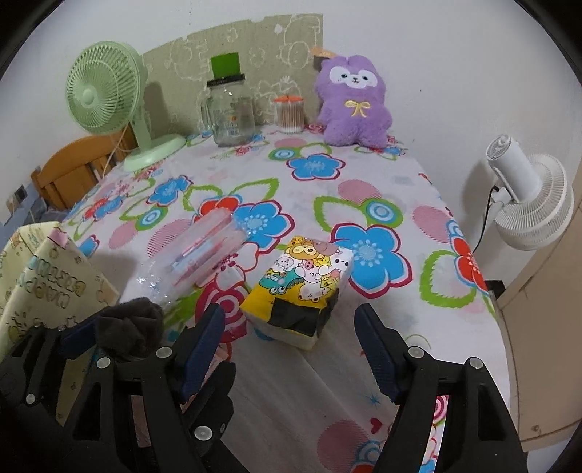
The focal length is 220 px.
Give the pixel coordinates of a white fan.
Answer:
(527, 204)

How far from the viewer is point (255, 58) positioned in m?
0.359

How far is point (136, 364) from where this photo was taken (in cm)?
6.4

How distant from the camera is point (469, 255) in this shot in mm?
177

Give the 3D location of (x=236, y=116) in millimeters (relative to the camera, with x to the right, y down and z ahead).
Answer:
(-95, -239, 347)

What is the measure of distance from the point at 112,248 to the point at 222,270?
170mm

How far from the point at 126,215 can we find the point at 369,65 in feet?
1.681

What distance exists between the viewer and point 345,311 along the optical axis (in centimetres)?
15.3

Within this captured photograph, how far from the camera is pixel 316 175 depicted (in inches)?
11.20

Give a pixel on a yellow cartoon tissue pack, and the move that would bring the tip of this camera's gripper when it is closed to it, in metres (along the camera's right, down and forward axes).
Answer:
(302,287), offset (0.007, -0.013, 0.005)

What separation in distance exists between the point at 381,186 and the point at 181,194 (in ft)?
0.881

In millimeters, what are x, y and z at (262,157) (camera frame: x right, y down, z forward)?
(-43, -147, 338)

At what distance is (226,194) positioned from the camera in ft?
0.882

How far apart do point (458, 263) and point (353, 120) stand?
11.08 inches

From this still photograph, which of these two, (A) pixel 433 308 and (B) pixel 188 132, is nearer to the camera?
(A) pixel 433 308

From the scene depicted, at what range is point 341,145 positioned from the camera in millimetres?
355

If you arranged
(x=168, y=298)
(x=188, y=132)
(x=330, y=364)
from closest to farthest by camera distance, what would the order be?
(x=330, y=364) → (x=168, y=298) → (x=188, y=132)

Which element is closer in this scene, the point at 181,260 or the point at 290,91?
the point at 181,260

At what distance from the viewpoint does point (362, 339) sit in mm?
100
